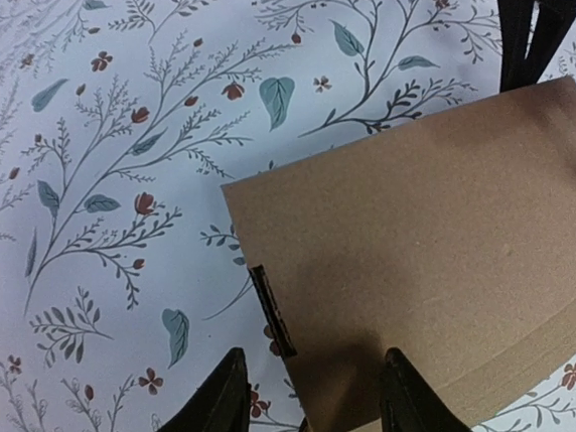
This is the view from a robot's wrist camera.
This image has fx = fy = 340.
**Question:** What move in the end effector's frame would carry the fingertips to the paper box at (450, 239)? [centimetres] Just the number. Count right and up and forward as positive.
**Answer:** [4.6, 2.5, 3.0]

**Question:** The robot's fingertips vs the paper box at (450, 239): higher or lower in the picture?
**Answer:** lower

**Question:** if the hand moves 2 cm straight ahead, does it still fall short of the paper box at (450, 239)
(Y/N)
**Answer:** Y

